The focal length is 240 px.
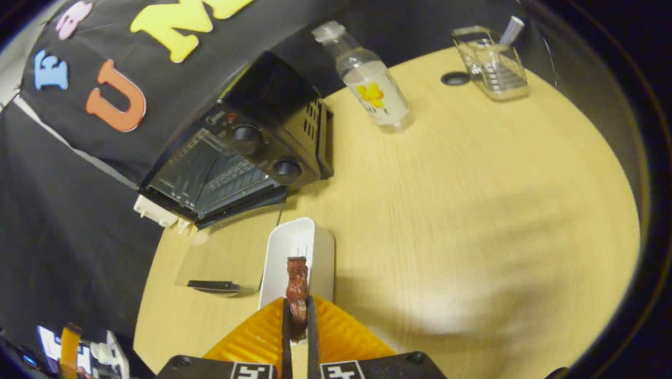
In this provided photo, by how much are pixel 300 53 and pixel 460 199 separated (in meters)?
0.531

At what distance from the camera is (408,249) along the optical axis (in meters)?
0.228

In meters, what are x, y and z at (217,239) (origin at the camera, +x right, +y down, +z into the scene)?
(-0.246, 0.118, 0.439)

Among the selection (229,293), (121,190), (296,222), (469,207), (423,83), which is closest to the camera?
(469,207)

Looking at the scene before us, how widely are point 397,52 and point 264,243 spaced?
598mm

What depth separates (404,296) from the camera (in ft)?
0.649

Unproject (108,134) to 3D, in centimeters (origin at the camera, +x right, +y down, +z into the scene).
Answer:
(-88.1, -28.5, 58.3)

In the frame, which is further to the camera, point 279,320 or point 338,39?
point 338,39

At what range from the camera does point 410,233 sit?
0.238 metres

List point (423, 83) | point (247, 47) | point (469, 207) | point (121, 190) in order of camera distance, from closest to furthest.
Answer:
point (469, 207)
point (423, 83)
point (247, 47)
point (121, 190)

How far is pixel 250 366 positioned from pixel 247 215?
0.394 meters

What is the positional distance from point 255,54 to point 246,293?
615mm

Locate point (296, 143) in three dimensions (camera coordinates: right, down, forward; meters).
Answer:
(-0.050, -0.068, 0.294)

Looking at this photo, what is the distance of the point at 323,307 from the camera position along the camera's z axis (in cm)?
12.2

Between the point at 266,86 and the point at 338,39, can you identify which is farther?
the point at 266,86

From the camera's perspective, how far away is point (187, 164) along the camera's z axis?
0.473m

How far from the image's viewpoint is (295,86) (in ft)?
1.230

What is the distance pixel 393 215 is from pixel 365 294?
0.337 ft

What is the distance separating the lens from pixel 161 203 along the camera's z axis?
39.6cm

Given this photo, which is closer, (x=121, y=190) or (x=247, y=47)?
(x=247, y=47)

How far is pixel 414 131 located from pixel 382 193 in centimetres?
12.7

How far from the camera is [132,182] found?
2.665 ft

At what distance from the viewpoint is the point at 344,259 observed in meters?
0.259
